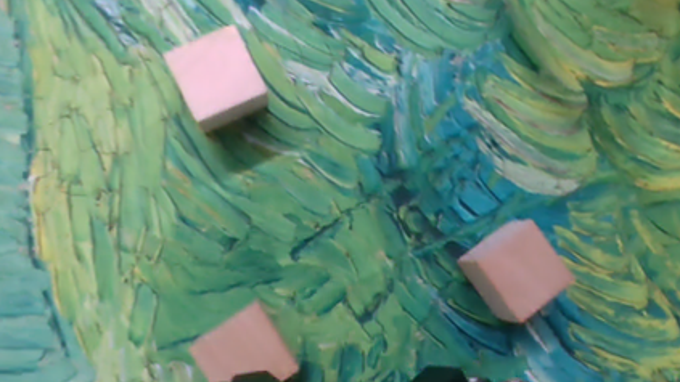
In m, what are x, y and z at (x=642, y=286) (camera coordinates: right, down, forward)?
(0.134, 0.042, 0.320)

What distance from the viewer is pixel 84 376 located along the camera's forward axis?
0.969 feet

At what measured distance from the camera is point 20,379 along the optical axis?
0.961 feet

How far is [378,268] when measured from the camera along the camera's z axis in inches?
12.19

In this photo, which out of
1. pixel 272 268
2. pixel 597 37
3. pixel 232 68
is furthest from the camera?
pixel 597 37

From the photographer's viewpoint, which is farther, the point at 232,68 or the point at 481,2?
the point at 481,2

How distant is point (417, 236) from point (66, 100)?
157 mm

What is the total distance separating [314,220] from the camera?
0.309 metres

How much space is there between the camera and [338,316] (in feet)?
1.007

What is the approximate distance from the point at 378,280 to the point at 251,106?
0.090m

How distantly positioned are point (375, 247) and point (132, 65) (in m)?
0.128

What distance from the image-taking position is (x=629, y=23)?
330 mm

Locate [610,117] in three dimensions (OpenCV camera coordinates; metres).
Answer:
(0.122, -0.033, 0.325)

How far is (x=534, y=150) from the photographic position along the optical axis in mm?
320

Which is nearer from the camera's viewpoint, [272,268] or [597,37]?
[272,268]

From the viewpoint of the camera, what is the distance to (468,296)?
1.025ft

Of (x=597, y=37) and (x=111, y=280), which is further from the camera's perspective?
(x=597, y=37)

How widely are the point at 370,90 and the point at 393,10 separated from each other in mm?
38

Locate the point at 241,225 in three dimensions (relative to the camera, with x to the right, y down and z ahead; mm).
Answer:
(-41, 14, 306)

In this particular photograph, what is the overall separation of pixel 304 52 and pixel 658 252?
0.592 ft

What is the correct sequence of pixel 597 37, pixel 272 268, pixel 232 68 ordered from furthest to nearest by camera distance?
pixel 597 37, pixel 272 268, pixel 232 68

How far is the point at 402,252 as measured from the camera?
1.021 ft

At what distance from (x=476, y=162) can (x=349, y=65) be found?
0.231ft
